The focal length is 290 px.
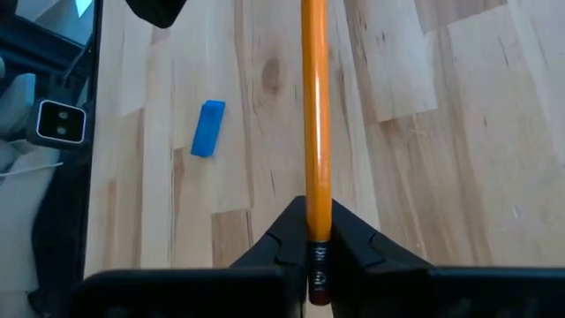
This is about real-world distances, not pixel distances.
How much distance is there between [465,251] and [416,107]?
0.082 meters

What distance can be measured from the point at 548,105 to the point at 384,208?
94 mm

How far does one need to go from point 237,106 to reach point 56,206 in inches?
23.47

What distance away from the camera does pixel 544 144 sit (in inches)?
5.38

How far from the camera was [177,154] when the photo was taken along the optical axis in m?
0.259

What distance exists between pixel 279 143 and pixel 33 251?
698mm

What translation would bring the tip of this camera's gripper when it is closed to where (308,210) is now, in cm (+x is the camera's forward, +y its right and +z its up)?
(-3.1, -0.5, 0.4)

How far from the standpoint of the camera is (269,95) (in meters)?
0.220

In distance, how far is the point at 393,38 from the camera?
18.1 cm

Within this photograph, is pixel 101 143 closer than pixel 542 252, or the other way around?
pixel 542 252

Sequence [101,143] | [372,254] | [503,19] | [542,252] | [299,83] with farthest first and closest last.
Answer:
[101,143], [299,83], [503,19], [542,252], [372,254]

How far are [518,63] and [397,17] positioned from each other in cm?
7.3

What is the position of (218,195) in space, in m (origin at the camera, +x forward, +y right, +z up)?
(0.228, -0.055, -0.029)

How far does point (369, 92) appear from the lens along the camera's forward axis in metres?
0.183

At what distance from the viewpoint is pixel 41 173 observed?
0.656 m

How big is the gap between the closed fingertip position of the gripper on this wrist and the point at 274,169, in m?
0.100

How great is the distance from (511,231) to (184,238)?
22.1 centimetres

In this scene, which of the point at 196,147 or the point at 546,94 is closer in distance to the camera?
the point at 546,94

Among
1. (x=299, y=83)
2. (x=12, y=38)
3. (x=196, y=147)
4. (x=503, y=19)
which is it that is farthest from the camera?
(x=12, y=38)

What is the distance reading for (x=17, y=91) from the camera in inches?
30.05

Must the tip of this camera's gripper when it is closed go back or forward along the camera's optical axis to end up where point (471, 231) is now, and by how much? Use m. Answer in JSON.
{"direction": "forward", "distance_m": 0.035}

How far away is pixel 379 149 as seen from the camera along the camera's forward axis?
17.4cm

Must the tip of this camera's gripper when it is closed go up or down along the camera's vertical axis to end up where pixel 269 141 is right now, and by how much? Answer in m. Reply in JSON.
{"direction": "up", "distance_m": 0.032}

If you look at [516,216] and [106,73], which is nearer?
[516,216]

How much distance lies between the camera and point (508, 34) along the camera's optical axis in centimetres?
15.1

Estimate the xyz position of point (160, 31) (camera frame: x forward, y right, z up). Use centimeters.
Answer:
(30.4, -13.7, 13.7)

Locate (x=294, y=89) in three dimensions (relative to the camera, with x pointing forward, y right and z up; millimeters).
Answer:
(210, 4, 51)
